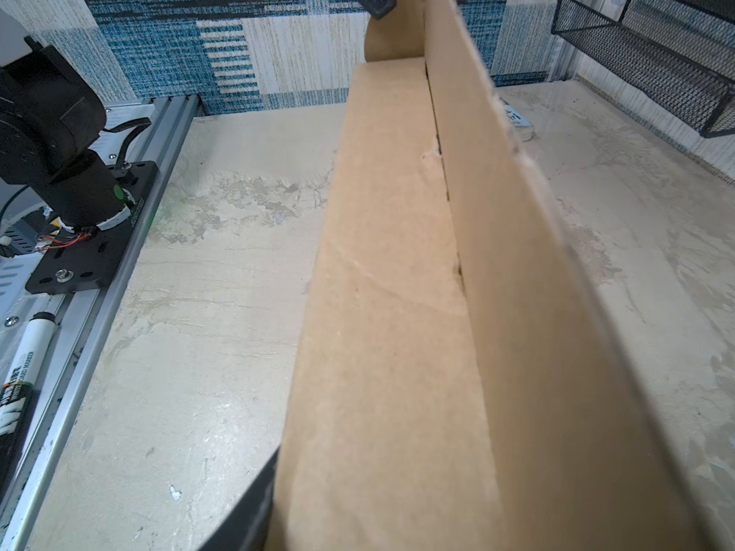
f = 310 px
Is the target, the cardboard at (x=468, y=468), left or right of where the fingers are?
right
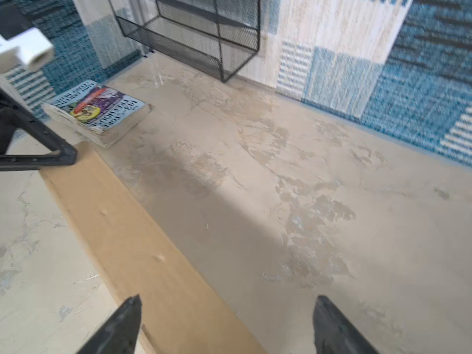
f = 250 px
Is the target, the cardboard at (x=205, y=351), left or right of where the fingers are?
left
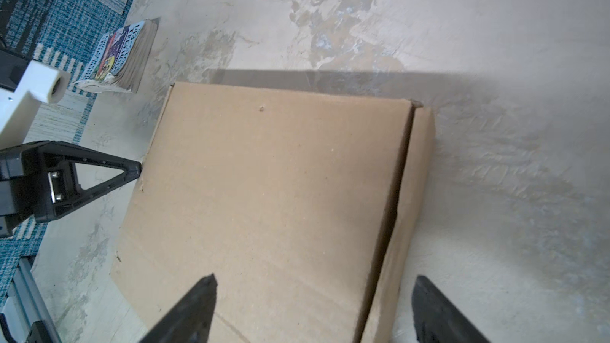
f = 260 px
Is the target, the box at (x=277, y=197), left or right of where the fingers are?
left
